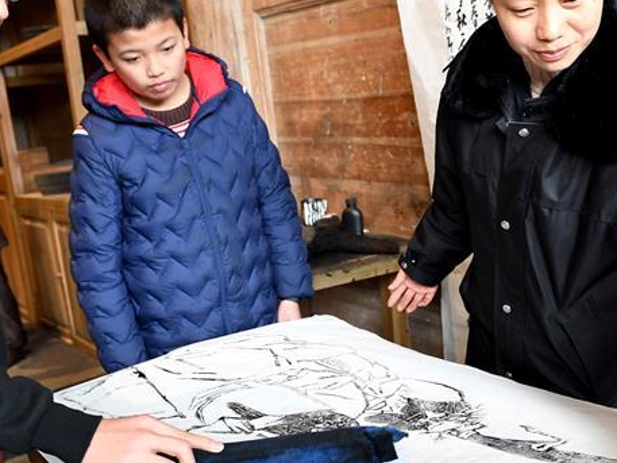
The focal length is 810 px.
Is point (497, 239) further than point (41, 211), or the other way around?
point (41, 211)

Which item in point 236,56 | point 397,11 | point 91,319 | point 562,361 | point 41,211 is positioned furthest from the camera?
point 41,211

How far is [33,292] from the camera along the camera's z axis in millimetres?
4805

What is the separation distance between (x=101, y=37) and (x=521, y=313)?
1.15m

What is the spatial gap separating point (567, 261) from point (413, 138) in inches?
54.8

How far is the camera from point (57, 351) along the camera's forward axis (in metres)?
4.40

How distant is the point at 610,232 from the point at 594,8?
32cm

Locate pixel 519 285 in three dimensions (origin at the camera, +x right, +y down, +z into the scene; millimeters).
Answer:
(339, 87, 1281)

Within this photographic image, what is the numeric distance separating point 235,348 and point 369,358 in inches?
10.5

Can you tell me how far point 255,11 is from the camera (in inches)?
125

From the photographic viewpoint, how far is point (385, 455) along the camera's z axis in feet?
3.32

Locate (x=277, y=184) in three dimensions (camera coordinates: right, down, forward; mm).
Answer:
(-80, -122, 2123)

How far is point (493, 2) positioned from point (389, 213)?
1.58 metres

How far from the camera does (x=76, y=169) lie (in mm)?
1945

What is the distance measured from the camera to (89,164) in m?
1.90

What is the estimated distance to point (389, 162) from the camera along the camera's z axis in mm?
2685

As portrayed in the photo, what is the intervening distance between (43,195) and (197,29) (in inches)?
58.9

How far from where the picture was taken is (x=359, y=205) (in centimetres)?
289

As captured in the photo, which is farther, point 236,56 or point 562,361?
point 236,56

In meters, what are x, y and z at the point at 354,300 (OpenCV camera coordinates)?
(0.18, 0.27, 3.16)

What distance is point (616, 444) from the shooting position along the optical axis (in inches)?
38.2

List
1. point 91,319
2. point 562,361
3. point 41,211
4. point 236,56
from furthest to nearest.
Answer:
point 41,211, point 236,56, point 91,319, point 562,361

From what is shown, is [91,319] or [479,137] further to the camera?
[91,319]
